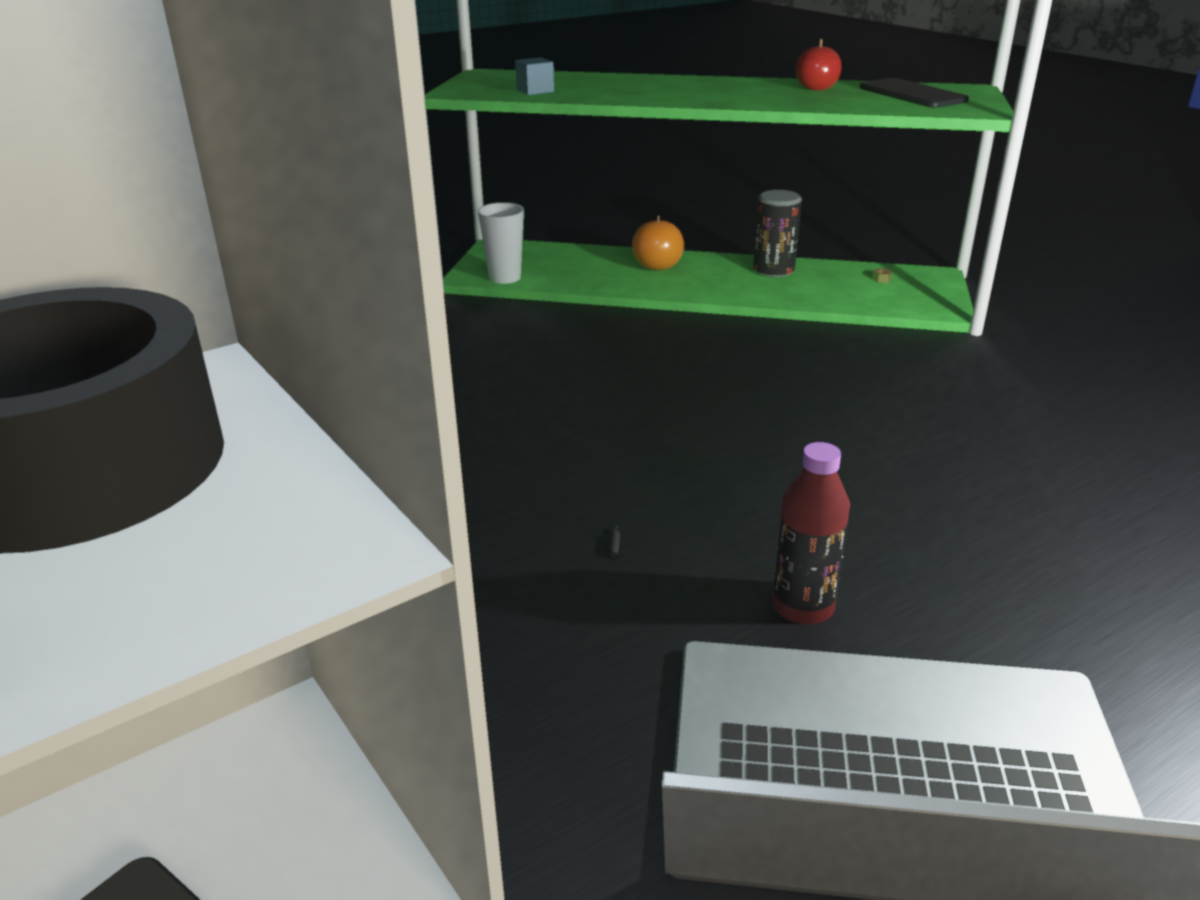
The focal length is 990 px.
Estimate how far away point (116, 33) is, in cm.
36.3
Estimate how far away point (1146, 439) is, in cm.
115.5
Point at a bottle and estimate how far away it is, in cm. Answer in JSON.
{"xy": [811, 538], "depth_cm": 84.1}
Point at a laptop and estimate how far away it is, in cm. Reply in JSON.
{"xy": [907, 752], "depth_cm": 74.8}
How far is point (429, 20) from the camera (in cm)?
364.6
